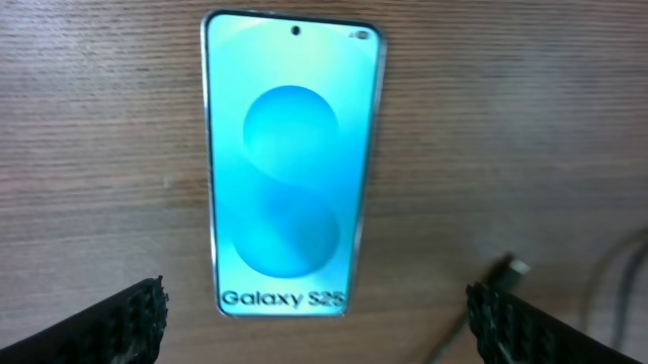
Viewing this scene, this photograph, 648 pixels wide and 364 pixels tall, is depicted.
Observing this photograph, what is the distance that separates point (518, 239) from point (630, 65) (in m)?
0.103

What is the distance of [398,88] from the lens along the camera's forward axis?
15.0cm

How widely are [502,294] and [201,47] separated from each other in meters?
0.134

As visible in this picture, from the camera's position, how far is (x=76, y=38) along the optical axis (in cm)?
12.8

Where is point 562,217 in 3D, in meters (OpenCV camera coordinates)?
(0.138, 0.020, 0.189)

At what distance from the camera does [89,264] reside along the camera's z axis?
0.163 meters

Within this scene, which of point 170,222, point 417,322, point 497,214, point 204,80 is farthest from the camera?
point 417,322

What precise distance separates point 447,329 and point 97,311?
201mm

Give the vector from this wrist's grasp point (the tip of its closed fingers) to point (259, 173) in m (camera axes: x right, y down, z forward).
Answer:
(-0.028, -0.038, 0.054)

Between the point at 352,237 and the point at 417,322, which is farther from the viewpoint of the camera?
the point at 417,322

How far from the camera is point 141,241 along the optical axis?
16.2 cm

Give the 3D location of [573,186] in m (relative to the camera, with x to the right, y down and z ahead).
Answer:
(0.140, 0.002, 0.182)

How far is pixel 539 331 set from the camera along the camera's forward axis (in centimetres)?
7.0

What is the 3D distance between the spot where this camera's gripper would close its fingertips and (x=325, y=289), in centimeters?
8.4

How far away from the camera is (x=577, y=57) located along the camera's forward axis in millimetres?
155

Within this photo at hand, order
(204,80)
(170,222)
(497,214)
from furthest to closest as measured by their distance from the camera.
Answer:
(497,214)
(170,222)
(204,80)

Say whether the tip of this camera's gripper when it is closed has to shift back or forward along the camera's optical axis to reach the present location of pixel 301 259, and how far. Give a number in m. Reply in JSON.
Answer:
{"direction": "forward", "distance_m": 0.072}

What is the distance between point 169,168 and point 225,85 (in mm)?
48

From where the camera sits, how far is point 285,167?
5.88 inches

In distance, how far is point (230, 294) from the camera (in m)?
0.170

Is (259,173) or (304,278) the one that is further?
(304,278)

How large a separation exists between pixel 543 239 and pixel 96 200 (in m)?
0.241

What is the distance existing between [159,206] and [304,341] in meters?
0.116

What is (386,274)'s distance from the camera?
18.8 centimetres

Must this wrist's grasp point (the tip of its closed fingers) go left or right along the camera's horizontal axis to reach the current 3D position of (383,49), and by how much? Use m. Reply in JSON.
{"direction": "right", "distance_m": 0.026}

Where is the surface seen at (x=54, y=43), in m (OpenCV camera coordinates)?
(-0.107, -0.055, 0.128)
